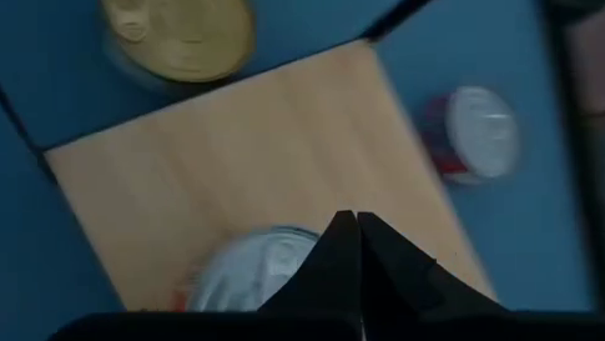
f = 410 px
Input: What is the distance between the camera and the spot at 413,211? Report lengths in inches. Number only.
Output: 10.1
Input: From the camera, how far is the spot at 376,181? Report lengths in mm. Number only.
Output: 246
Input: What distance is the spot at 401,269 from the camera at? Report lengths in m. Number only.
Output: 0.072
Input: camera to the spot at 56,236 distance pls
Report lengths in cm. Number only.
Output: 20.6
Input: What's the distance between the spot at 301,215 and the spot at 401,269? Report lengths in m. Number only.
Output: 0.146
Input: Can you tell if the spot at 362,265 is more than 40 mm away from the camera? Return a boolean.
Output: true
